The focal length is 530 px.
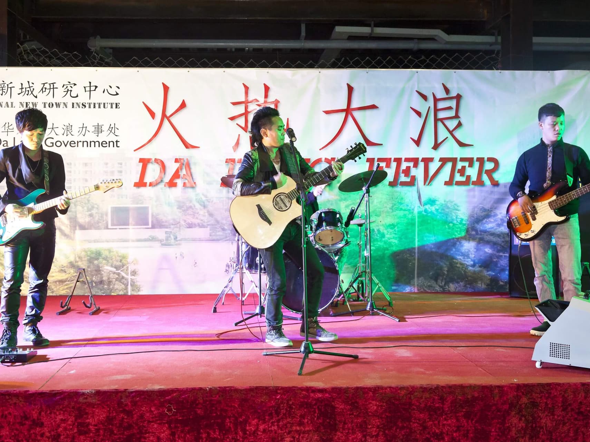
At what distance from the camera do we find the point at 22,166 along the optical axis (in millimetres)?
4323

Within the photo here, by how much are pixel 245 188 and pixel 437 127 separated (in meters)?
4.10

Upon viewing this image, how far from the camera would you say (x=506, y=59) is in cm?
756

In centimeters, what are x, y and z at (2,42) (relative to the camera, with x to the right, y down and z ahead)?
(-394, -241, 715)

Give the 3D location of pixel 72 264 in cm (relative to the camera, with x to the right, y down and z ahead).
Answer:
(-301, 59, 716)

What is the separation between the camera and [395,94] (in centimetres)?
727

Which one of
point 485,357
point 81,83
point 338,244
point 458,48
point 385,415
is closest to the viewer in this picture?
point 385,415

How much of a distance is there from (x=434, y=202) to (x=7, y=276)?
5267 millimetres

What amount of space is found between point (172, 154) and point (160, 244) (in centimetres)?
124

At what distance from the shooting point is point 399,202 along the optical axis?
7.26 metres

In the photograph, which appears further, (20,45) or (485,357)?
(20,45)

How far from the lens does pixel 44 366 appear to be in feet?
11.8

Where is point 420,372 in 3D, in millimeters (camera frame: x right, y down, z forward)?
(813, 982, 3413)

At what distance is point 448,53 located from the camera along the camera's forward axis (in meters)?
9.40

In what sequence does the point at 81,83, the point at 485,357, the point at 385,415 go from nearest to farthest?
the point at 385,415
the point at 485,357
the point at 81,83

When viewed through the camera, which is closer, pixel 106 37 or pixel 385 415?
pixel 385 415

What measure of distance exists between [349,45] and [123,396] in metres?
6.82

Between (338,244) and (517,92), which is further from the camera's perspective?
(517,92)

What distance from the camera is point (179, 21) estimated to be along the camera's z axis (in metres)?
7.93

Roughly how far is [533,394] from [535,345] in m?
0.84

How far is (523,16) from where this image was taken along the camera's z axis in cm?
744

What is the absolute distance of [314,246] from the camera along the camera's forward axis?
560 cm

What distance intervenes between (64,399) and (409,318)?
3.52 metres
